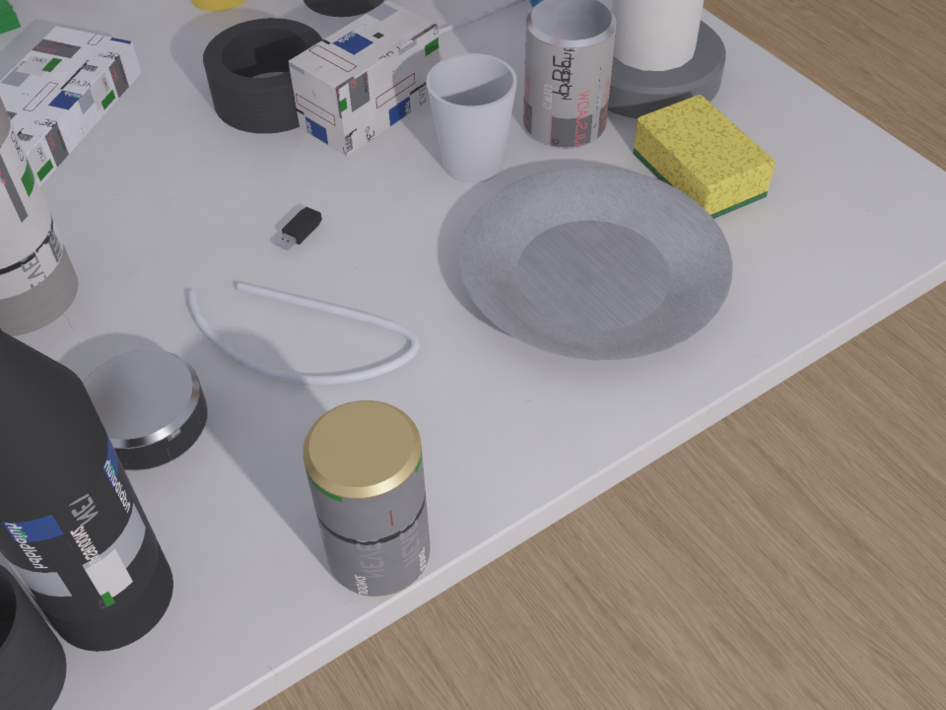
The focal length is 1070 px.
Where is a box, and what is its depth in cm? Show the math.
Position in the image: (65, 92)
Opposite edges: (23, 58), (96, 123)
Size in the image = √((96 − 23)² + (123 − 58)²) = 98 px
Physical size ≈ 9.3 cm
Depth = focal length × physical size / size in the image = 1070 × 9.3 / 98 = 101.5 cm
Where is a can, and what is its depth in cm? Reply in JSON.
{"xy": [148, 406], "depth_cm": 72.2}
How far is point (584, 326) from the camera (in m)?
0.803
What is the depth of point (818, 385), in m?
1.958
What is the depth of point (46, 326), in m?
0.816
